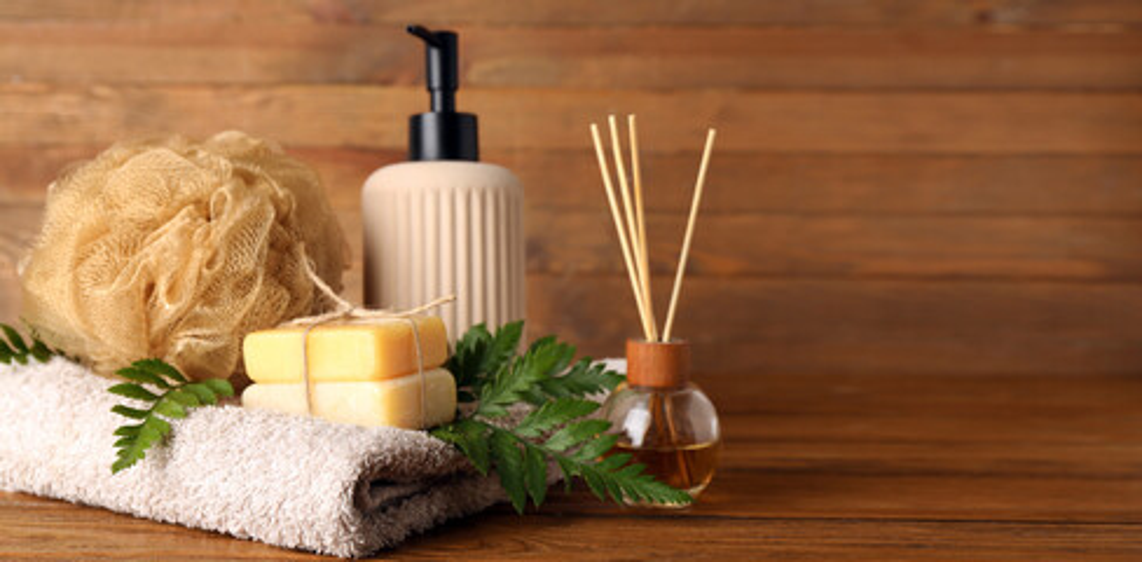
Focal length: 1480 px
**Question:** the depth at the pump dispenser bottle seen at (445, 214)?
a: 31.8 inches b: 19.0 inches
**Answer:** a: 31.8 inches

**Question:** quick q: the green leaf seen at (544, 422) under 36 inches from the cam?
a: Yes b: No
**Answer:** a: Yes

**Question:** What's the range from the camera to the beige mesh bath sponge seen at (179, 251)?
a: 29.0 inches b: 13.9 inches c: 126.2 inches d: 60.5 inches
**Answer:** a: 29.0 inches

